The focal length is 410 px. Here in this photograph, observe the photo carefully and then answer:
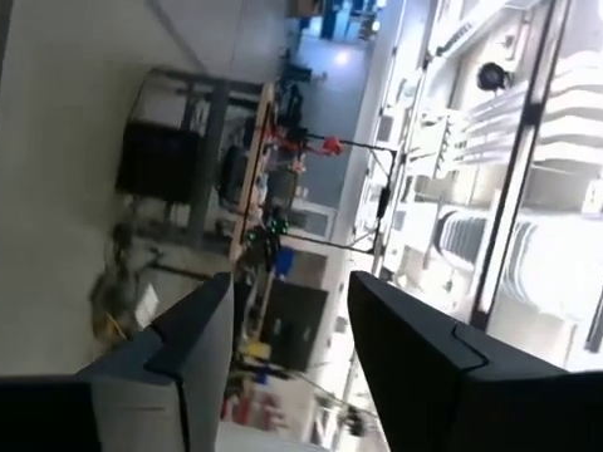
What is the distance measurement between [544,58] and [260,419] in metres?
5.559

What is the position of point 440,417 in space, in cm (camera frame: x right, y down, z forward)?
(2.2, 3.0, 6.6)

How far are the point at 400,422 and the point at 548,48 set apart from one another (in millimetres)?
2823

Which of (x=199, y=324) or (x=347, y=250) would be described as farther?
(x=347, y=250)

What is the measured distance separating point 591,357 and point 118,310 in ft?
9.478

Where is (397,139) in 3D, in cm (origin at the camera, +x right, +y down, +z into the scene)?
(115.7, -105.2, 510.8)

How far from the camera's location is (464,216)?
3683 mm

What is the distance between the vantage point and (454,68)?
197.20 inches

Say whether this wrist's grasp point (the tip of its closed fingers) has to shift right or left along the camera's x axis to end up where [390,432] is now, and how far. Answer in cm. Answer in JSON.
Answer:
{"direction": "right", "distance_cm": 1.8}

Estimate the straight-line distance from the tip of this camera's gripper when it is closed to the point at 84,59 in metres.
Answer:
2.262

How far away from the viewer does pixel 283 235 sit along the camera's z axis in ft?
10.956

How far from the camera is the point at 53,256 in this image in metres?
1.999

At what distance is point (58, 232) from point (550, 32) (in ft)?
9.406

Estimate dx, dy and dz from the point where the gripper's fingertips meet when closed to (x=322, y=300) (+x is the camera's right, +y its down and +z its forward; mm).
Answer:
(139, 511, 2817)

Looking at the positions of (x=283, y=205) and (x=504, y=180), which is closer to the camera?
(x=504, y=180)

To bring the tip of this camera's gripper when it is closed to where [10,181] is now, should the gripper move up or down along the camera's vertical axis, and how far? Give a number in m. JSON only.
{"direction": "up", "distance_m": 0.204}

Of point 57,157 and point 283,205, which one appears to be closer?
point 57,157

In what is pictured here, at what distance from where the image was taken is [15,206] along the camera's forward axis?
1.648 meters

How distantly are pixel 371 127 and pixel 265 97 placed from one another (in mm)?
2734

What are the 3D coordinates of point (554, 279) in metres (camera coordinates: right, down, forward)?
(1.423, 0.302, 2.443)

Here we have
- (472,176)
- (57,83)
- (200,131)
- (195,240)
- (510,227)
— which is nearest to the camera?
(57,83)

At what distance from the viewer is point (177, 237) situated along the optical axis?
2.920 metres

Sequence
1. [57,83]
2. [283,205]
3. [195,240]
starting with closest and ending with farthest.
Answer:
1. [57,83]
2. [195,240]
3. [283,205]

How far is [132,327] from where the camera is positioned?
3.046 meters

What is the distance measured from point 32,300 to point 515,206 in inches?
104.07

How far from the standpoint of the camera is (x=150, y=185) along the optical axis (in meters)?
2.563

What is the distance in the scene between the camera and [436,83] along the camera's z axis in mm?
5025
